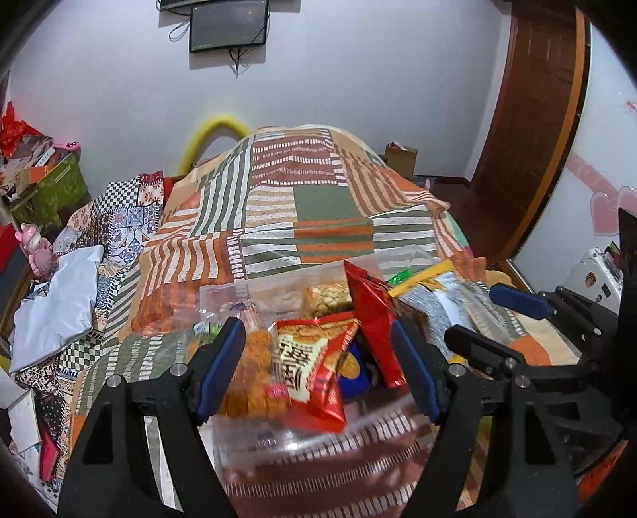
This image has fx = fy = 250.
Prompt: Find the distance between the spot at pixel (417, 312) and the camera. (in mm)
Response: 169

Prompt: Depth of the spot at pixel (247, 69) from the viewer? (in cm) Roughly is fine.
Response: 100

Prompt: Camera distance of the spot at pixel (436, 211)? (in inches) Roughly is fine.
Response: 17

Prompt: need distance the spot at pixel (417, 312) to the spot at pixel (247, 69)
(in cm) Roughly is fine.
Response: 142

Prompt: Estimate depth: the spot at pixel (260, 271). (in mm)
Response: 318

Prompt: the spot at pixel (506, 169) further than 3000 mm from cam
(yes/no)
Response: No

